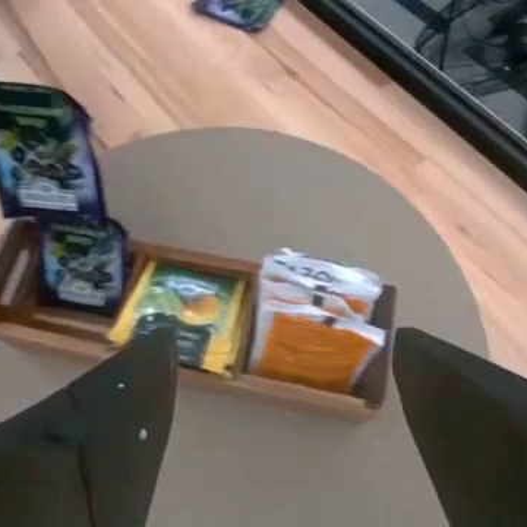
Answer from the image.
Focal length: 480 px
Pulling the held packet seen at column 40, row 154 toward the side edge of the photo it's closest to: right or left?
left
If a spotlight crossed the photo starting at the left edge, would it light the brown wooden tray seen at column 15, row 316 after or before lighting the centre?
before
